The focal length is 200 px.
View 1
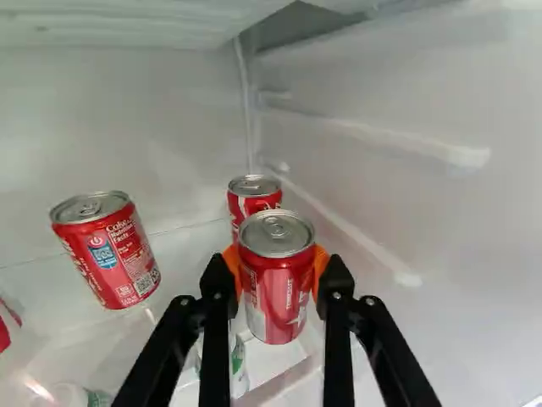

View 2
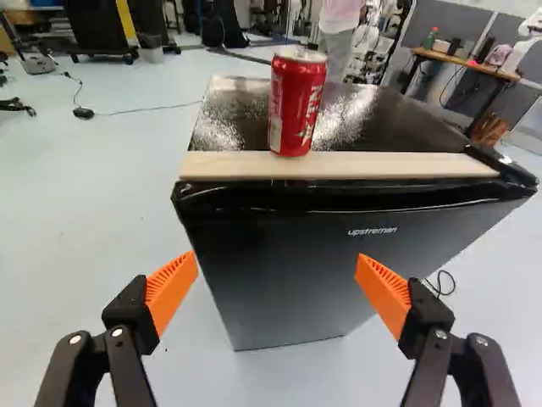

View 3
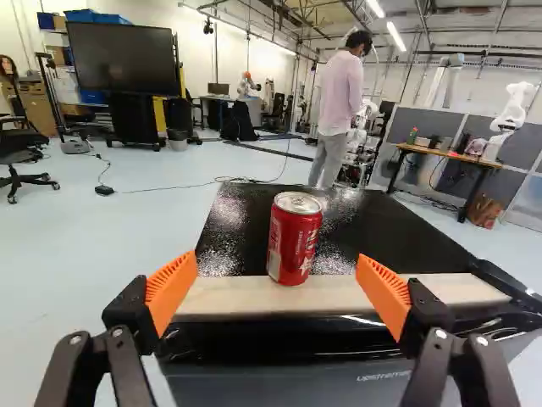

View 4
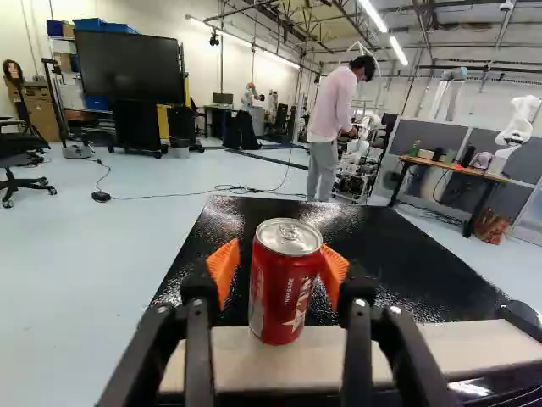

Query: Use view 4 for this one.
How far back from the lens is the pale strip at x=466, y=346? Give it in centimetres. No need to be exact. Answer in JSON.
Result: {"answer_cm": 20}
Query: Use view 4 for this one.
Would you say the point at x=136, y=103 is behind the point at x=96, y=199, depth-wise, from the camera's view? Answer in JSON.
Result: {"answer": true}
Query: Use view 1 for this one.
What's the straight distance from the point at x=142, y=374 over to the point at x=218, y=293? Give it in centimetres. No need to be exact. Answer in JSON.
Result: {"answer_cm": 5}
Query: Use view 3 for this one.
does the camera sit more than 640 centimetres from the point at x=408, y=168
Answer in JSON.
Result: {"answer": false}
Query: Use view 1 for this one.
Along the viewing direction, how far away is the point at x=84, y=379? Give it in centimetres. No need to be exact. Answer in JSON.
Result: {"answer_cm": 44}
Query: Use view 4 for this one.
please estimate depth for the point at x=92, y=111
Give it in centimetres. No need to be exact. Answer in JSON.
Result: {"answer_cm": 404}
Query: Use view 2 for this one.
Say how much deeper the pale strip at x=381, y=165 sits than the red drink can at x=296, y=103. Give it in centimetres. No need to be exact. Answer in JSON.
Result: {"answer_cm": 6}
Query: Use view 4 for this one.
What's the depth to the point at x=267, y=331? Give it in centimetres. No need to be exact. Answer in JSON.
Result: {"answer_cm": 18}
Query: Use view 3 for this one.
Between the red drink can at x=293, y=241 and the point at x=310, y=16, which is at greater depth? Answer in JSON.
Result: {"answer": "point at x=310, y=16"}
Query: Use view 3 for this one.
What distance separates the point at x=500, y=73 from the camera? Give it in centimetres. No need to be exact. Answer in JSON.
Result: {"answer_cm": 536}
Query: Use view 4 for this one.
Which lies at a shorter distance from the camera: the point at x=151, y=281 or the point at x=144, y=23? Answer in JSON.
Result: {"answer": "point at x=151, y=281"}
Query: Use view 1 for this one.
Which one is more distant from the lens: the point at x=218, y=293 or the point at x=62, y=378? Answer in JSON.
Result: {"answer": "point at x=62, y=378"}
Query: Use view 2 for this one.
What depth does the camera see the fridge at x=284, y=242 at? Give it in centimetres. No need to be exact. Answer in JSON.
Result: {"answer_cm": 27}
